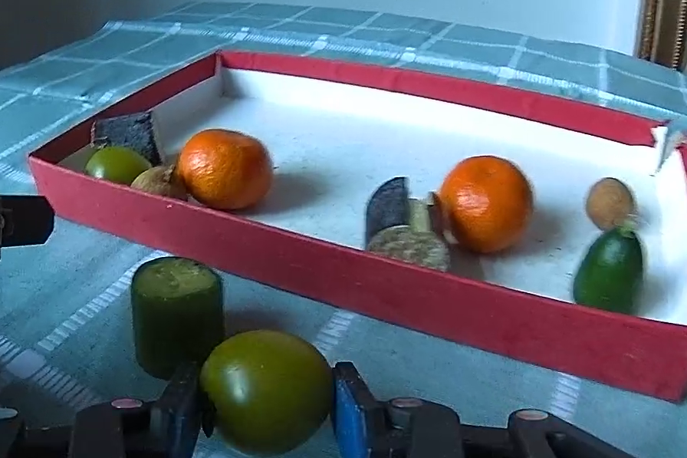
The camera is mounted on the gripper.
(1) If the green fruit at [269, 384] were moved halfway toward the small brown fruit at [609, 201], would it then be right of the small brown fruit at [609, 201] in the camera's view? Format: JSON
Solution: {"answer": "no"}
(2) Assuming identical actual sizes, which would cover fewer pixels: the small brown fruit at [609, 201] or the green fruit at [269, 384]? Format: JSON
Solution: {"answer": "the small brown fruit"}
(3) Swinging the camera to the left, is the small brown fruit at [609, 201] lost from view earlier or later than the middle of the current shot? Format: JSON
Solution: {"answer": "earlier"}
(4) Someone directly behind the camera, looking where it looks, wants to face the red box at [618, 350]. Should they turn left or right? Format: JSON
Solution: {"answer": "right"}
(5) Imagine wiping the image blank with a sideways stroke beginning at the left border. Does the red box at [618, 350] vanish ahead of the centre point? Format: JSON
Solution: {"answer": "no"}
